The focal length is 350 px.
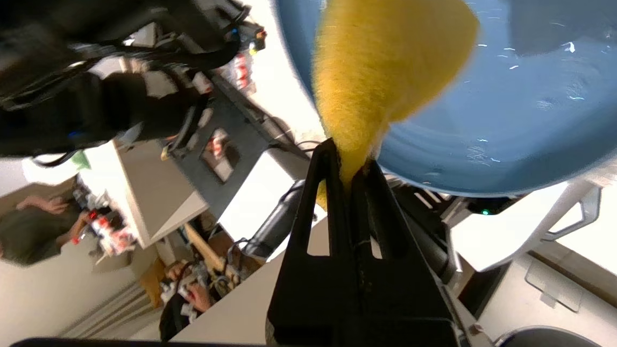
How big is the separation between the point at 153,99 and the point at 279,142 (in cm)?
15.3

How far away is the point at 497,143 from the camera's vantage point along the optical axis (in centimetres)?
19.8

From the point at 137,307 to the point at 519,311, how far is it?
3.889 metres

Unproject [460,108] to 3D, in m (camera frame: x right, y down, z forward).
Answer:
(0.090, -0.038, 0.204)

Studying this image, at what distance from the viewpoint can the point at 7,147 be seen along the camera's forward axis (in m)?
0.284

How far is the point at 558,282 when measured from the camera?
105.7 cm

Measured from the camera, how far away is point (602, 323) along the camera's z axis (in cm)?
97.4

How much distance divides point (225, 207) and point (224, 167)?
53 millimetres

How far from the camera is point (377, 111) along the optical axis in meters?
0.106

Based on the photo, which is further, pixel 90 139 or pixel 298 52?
pixel 90 139

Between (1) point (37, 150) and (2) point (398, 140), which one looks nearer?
(2) point (398, 140)

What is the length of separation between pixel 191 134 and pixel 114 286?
403.0cm

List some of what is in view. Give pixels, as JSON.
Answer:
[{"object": "yellow sponge", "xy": [383, 53]}]

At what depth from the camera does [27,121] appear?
29.2 cm

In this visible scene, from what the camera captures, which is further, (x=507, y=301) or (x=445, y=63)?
(x=507, y=301)

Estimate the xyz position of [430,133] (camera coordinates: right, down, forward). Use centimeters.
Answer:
(7.6, -2.5, 21.7)

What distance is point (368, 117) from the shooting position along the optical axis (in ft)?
0.347

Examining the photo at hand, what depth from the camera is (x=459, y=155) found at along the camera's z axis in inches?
8.32
